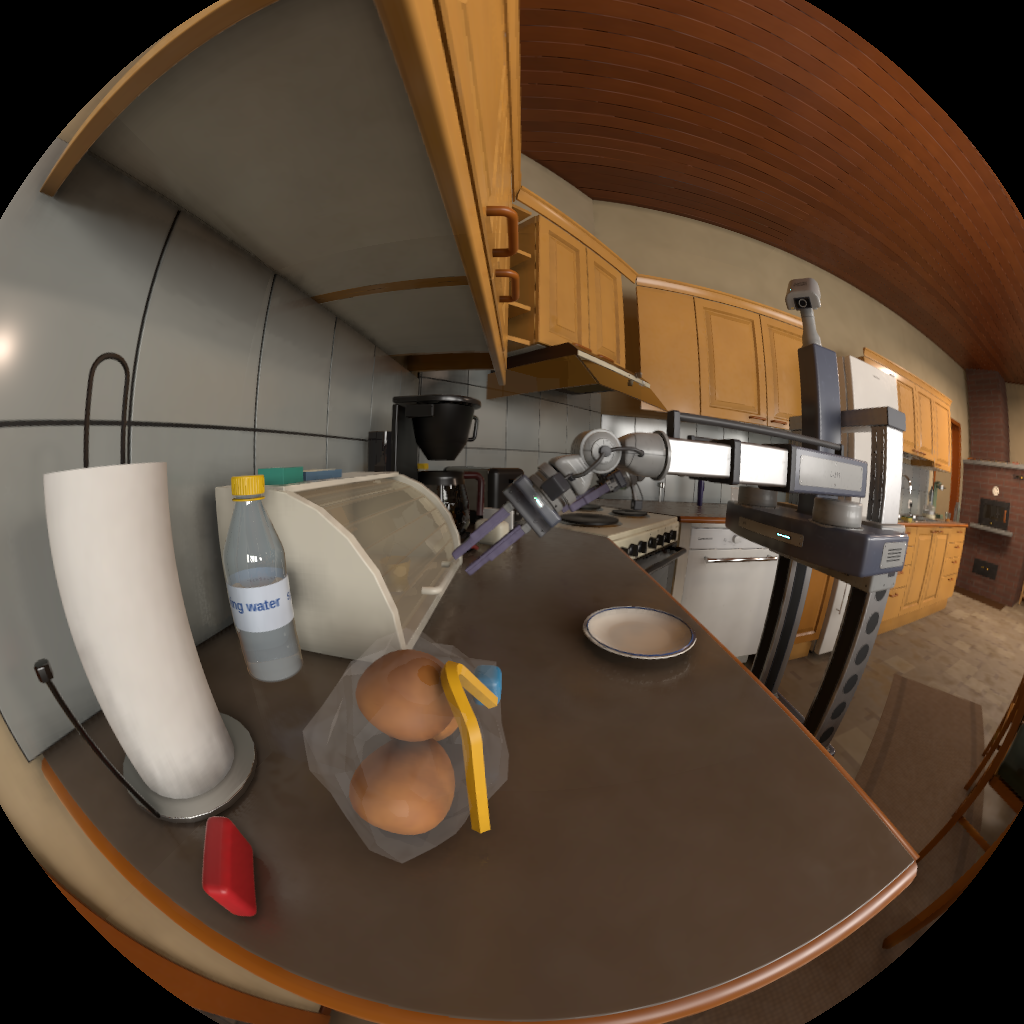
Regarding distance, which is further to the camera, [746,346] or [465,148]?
[746,346]

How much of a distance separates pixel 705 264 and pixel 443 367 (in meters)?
2.11

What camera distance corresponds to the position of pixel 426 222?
1.010 ft

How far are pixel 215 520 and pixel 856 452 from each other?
2.52 m

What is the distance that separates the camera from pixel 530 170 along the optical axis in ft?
4.37

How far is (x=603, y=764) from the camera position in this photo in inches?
7.86

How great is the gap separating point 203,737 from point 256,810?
0.06 meters

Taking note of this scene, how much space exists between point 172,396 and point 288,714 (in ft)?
1.09

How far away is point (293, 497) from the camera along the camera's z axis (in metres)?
0.30

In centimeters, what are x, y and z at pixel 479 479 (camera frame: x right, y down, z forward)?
(-7.7, -7.7, 83.7)

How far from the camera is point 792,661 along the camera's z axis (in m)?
1.56

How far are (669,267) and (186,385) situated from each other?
8.317 ft

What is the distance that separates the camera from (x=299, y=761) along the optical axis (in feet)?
0.57

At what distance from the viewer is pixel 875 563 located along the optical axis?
1.492 ft

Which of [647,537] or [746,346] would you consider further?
[746,346]

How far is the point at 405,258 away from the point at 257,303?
21.6 centimetres

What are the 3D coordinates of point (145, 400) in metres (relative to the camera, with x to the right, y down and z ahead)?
(-0.354, -0.108, 0.199)

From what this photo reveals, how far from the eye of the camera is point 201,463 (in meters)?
0.29

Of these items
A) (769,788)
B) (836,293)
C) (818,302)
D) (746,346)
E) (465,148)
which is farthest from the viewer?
(836,293)

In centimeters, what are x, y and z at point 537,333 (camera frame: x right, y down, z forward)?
(8.6, -60.4, 109.9)

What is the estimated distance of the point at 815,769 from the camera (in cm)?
14.2

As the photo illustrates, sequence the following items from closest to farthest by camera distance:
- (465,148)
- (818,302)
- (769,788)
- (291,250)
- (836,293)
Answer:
(769,788) < (465,148) < (291,250) < (818,302) < (836,293)

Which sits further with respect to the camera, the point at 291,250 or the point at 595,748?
the point at 291,250
